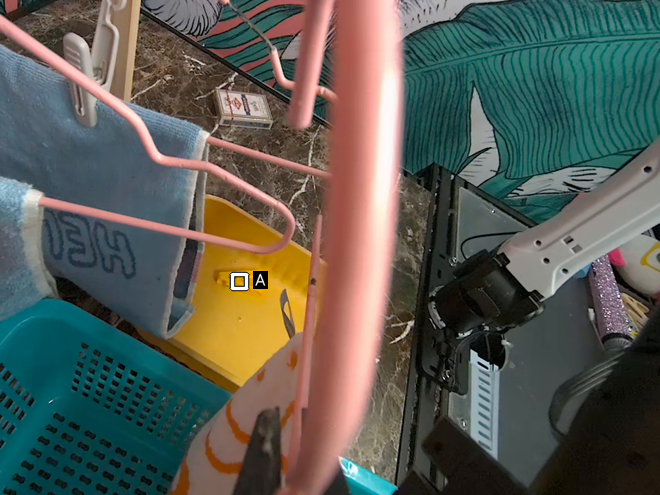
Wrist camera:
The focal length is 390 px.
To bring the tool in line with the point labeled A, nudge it left.
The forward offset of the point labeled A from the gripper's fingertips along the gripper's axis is 30 cm.
